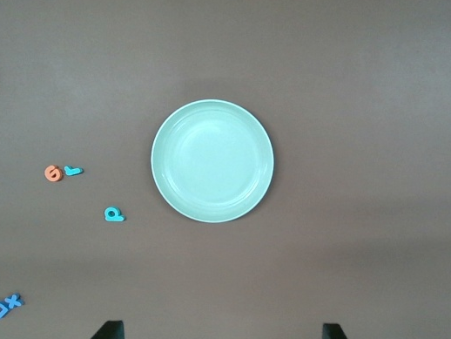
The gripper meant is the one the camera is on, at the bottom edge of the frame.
To grab the pale mint-green plate at (212, 153), do I steer left or right? Left.
Up-down offset from the TCP line to the pale mint-green plate at (212, 153), per the wrist camera? 10.3 centimetres up.
Along the approach direction, how far is the pale mint-green plate at (212, 153) past the fingertips? 41.4 centimetres.
